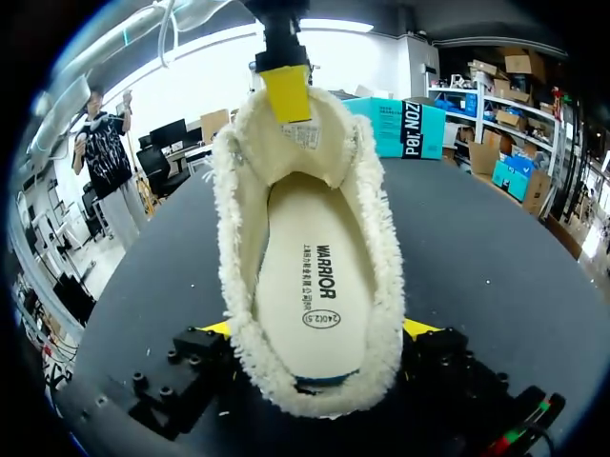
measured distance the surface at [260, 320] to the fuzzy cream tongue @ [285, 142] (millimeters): 112
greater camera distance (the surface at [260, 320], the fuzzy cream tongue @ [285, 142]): fuzzy cream tongue @ [285, 142]
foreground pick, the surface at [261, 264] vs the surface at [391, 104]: surface at [261, 264]
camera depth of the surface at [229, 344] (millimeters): 74
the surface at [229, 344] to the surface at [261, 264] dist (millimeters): 47
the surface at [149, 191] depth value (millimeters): 1690
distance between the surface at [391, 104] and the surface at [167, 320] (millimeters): 506
